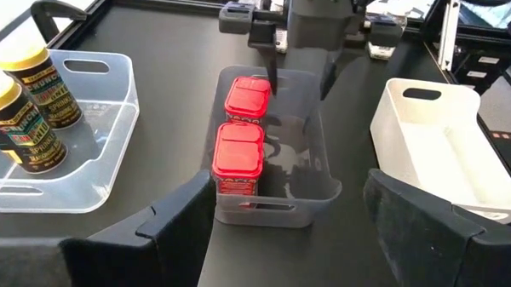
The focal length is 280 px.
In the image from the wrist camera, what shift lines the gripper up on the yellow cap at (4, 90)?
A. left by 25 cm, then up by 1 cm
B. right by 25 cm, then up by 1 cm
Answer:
A
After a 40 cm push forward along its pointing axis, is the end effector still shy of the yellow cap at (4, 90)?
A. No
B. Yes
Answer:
A
